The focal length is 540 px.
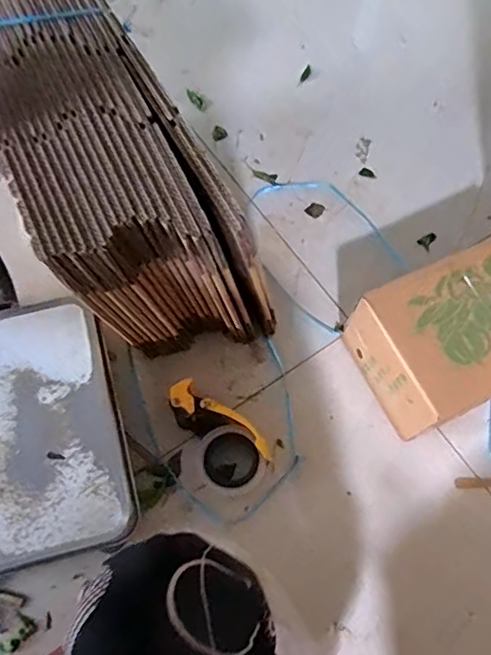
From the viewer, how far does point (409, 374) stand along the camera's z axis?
2.170 ft

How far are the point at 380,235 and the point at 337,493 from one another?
0.430 metres

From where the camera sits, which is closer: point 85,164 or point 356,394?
point 85,164

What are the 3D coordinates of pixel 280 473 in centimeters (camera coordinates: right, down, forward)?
(5.1, 21.1, 75.2)

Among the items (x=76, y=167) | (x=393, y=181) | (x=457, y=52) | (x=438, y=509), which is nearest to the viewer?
(x=76, y=167)

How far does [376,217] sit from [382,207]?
0.023 m

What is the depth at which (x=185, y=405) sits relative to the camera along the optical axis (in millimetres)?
726

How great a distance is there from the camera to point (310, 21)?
110.8 centimetres

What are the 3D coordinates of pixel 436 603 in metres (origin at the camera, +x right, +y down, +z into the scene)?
(0.260, 0.376, 0.694)

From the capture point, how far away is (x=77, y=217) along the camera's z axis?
53.8 centimetres

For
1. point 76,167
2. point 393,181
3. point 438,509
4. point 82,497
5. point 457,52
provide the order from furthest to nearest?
point 457,52
point 393,181
point 438,509
point 82,497
point 76,167

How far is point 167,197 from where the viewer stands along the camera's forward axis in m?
0.544

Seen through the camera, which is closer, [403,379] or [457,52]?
[403,379]

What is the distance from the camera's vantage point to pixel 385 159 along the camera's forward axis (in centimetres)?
97.2

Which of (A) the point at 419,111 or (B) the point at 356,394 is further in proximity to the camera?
(A) the point at 419,111

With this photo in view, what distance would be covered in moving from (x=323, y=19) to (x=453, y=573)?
3.346 feet

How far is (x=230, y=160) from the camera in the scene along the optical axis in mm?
968

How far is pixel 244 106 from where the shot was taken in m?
1.007

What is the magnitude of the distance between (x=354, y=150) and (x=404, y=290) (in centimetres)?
38.3

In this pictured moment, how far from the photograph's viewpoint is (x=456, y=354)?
2.162ft

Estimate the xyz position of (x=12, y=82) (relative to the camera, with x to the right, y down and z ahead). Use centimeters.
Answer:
(-24.8, -25.8, 60.9)

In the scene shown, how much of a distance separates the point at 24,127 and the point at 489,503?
2.448ft

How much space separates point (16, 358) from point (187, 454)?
0.873 ft
